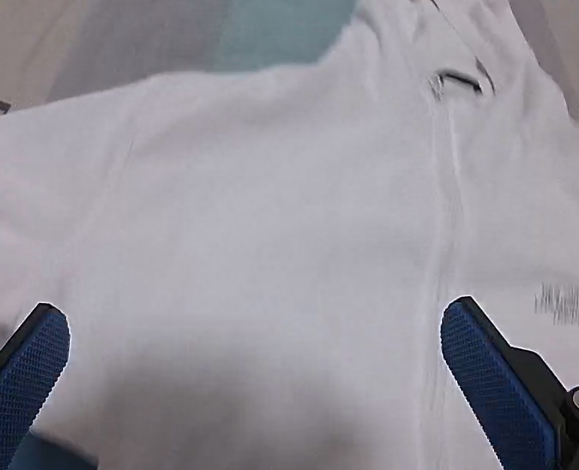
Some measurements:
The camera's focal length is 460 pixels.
Query: Where along the depth axis is the surface at column 401, row 375, counting from the camera?
Result: I'd estimate 28.8 centimeters.
Query: If I'm looking through this camera, how far away is the surface at column 409, row 316?
Result: It's roughly 31.1 centimeters from the lens.
Query: I'm trying to tell which is farther from the camera, the surface at column 138, row 382 or the surface at column 323, row 207.
Result: The surface at column 323, row 207 is farther.
Query: How much distance separates the camera from the surface at column 62, row 256?
Result: Roughly 26.8 centimeters.
Query: For this image, is the surface at column 319, row 262 less than 70 centimeters away from the camera? (Y/N)
Result: Y
Query: What's the camera depth reading for the surface at column 298, row 147?
Result: That's 34.8 centimeters.
Query: How far is the surface at column 138, row 382 located from the surface at column 319, row 262?
Result: About 14.1 centimeters apart.
